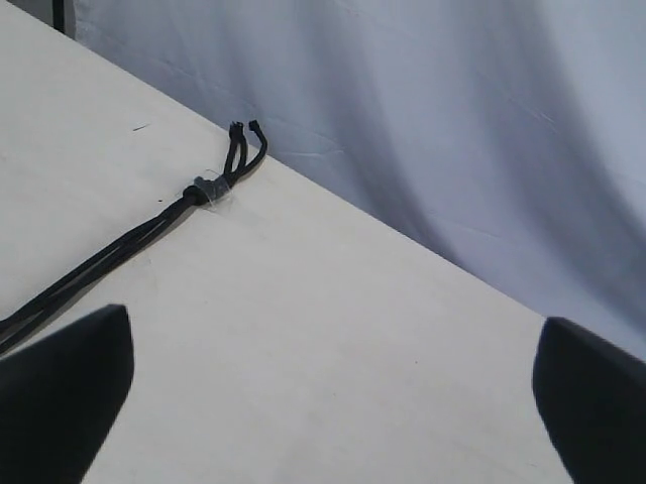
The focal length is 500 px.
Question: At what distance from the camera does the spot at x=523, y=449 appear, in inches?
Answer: I'd estimate 17.3 inches.

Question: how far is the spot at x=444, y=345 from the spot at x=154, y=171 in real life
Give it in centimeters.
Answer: Close to 34.1 centimeters.

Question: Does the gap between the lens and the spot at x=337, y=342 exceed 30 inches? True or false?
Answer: False

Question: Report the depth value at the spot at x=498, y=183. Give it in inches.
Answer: Depth: 31.9 inches.

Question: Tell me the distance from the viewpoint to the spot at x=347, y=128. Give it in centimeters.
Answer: Its depth is about 89.1 centimeters.

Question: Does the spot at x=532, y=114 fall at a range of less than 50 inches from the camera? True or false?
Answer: True

